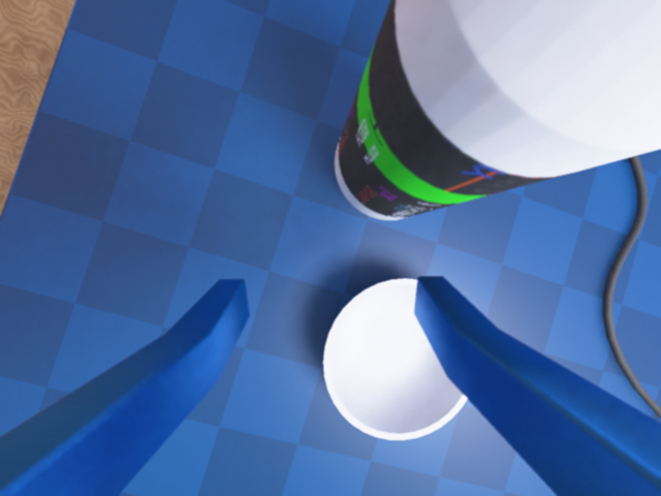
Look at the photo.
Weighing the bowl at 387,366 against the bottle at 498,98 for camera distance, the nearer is the bottle.
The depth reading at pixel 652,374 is 0.182m.
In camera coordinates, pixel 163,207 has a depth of 0.146m.
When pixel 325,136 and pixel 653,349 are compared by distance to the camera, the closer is pixel 325,136.
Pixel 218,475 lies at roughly 0.150m from the camera.
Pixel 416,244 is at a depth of 0.162m.
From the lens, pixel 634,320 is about 0.180m away.
